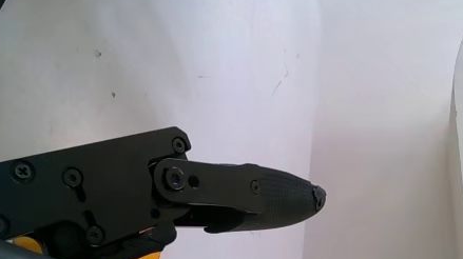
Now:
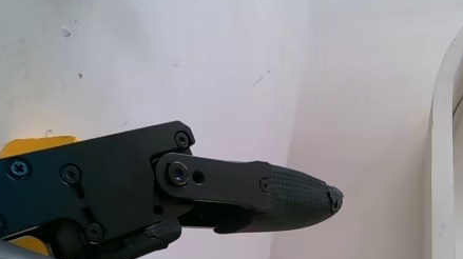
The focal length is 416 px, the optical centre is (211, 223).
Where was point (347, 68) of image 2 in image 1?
[359, 65]
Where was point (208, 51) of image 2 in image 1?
[229, 59]
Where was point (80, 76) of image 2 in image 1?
[113, 95]
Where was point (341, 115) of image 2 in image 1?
[357, 112]
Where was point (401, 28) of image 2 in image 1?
[410, 20]
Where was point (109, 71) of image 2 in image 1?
[139, 87]
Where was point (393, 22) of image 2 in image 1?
[402, 14]
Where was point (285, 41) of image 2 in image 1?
[298, 43]
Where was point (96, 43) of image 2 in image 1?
[126, 61]
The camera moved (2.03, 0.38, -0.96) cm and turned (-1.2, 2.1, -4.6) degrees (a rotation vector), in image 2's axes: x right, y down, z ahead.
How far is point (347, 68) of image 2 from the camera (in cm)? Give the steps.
Match in image 1: (359, 65)
Lens distortion: small
Without the rotation = (359, 65) rotated by (1.2, -2.1, 4.6) degrees = (356, 69)
Parallax in x = 356 − 347 = 9 px, too small to triangulate
Depth ≈ 111.8 cm
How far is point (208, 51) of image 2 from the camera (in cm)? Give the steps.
Match in image 1: (229, 59)
Lens distortion: small
Without the rotation = (229, 59) rotated by (1.2, -2.1, 4.6) degrees = (227, 50)
Parallax in x = 227 − 208 = 19 px
Pixels from centre = 227 − 211 = 16 px
Depth = (focal length × move right − pixels from centre × move ahead) / parallax = (416 × 2.03 − 16 × (-0.96)) / 19 = (844.48 − (-15.36)) / 19 = 859.84 / 19 = 45.3 cm
